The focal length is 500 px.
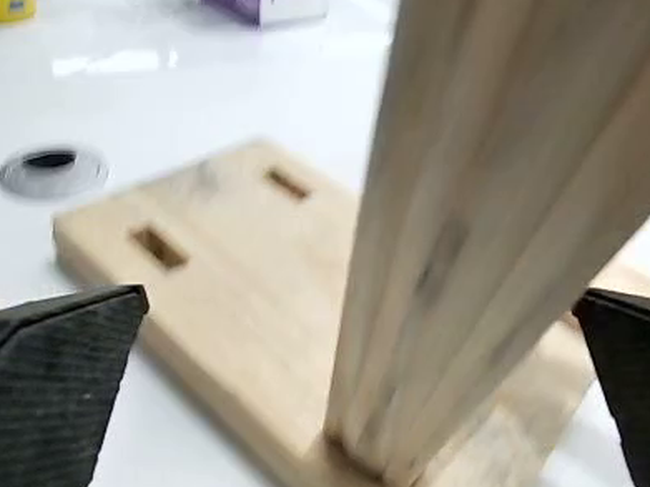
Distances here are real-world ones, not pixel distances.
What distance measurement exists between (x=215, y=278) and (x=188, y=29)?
1.309 feet

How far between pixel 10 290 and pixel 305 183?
0.156m

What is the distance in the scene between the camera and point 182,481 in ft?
0.588

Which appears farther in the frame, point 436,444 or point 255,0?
point 255,0

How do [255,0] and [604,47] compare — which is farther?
[255,0]

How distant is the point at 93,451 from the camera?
0.080 metres

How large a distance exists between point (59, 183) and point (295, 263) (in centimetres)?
16.3

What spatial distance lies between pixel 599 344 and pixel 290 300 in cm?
15.7

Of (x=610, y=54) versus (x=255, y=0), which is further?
(x=255, y=0)

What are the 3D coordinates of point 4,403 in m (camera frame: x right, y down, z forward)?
(-0.038, 0.019, 0.061)

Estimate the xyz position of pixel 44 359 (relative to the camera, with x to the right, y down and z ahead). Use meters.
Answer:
(-0.037, 0.016, 0.069)

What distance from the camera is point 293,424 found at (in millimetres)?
175

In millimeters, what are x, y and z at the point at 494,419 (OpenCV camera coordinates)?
(65, 67, 186)

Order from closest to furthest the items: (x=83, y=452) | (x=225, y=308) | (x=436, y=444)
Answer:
(x=83, y=452), (x=436, y=444), (x=225, y=308)

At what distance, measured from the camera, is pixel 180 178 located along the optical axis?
0.286 metres

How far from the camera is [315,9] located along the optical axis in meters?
0.596

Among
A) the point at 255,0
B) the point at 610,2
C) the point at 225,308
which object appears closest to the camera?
the point at 610,2

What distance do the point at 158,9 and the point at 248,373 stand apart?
51.2 centimetres

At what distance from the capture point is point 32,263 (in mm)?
261

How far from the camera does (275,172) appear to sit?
30.5cm

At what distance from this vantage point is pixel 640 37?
51 mm

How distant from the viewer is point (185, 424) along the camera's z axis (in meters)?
0.196

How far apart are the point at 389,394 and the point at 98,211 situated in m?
0.195
